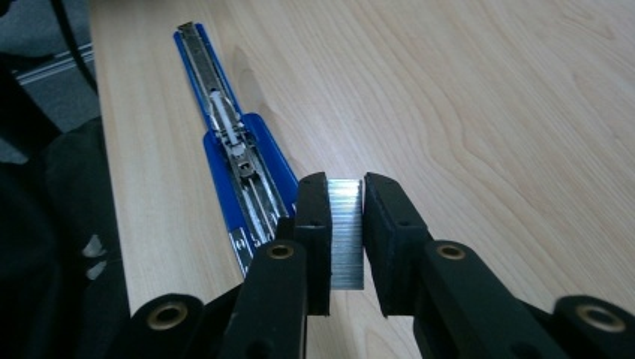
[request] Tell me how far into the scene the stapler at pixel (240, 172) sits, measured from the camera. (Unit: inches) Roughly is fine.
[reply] Approximately 8 in.
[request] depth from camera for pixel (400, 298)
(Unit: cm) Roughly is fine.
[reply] Approximately 8 cm.
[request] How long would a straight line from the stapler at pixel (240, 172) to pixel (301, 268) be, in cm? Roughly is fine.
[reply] Approximately 15 cm.
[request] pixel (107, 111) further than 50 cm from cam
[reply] No.
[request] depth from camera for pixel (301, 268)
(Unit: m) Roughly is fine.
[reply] Approximately 0.06 m.
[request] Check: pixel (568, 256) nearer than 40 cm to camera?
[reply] Yes.
